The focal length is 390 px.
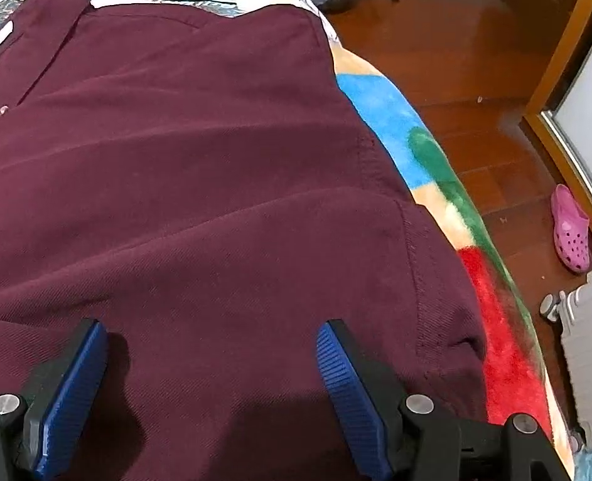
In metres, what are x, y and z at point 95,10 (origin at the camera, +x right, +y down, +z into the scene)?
(-0.136, -0.170, 0.217)

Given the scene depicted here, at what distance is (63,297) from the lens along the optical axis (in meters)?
0.117

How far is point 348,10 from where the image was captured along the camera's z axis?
1240 mm

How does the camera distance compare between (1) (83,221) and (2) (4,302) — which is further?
(1) (83,221)

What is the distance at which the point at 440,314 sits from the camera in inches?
5.05

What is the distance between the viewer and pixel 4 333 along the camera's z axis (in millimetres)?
104

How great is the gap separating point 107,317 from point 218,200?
64mm

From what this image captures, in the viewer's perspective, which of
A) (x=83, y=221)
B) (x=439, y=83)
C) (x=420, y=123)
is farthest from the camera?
(x=439, y=83)

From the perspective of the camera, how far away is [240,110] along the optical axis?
0.177 meters

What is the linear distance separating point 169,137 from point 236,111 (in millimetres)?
36

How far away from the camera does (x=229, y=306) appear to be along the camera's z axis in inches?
5.01

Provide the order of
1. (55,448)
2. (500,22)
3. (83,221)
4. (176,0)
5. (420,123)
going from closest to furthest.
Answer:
1. (55,448)
2. (83,221)
3. (420,123)
4. (176,0)
5. (500,22)

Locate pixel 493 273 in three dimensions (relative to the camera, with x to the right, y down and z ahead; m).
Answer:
(0.100, 0.016, 0.176)

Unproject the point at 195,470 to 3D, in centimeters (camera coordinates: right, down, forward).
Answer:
(-2.6, 6.9, 9.9)

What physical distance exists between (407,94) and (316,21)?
945mm

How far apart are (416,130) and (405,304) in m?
0.148

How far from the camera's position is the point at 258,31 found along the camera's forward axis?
0.200m

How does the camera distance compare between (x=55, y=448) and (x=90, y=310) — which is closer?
(x=55, y=448)

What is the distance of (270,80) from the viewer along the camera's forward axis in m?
0.188

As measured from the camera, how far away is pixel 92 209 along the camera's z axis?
0.455ft

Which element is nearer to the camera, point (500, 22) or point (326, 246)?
point (326, 246)

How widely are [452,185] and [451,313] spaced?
102 mm

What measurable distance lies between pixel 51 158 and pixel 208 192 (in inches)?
2.96
